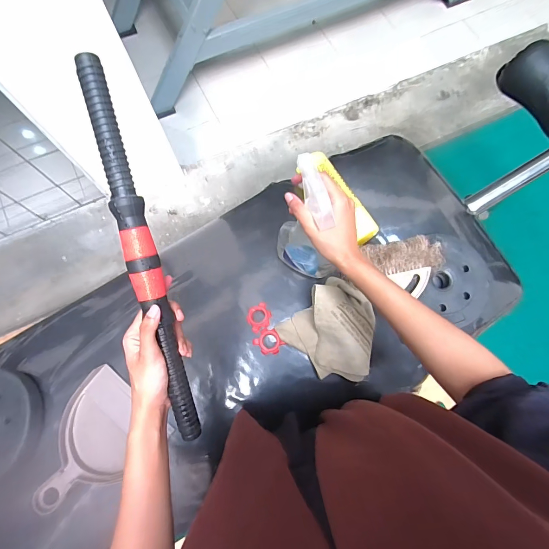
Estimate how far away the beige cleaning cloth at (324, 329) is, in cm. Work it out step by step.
Edges: (298, 311), (365, 379)
True size ≈ 14.8 cm
Size in the image = √((365 - 298)² + (379 - 311)²) = 95 px
Focal length ≈ 340 px
Depth = focal length × true size / size in the image = 340 × 14.8 / 95 = 53.0 cm
